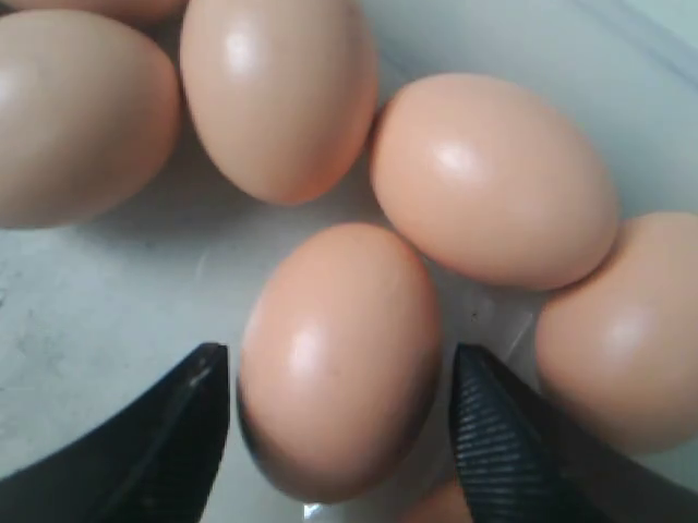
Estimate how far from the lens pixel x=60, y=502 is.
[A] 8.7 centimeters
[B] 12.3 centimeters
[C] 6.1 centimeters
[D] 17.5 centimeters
C
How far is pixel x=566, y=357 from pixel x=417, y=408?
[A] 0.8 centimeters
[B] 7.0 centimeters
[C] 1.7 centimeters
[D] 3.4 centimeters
D
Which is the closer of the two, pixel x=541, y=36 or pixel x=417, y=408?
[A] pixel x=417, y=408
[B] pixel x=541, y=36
A
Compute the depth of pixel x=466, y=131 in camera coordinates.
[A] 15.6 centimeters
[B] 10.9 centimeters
B
